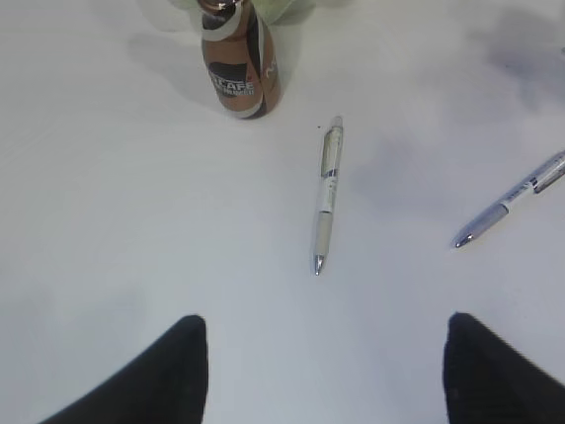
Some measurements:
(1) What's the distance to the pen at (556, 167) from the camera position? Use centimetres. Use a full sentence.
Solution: The photo places the pen at (556, 167) at a depth of 42.8cm.
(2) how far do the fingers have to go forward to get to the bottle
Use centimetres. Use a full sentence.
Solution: To be level with the bottle, the gripper must still advance 27.8cm.
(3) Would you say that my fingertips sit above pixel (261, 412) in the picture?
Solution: Yes.
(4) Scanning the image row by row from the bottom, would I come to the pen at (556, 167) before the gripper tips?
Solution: No.
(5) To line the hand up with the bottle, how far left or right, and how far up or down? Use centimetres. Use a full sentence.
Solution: Centering the claw on the bottle means moving it 6.1cm to the left and 6.2cm up.
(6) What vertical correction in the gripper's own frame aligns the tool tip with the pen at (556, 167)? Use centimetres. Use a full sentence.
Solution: The TCP, moving up or down in the gripper frame to center on the pen at (556, 167), needs to go 3.7cm down.
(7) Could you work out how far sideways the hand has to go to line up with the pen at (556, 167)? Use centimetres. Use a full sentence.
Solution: To be in line with the pen at (556, 167), the fingertips should slide 20.5cm to the right.
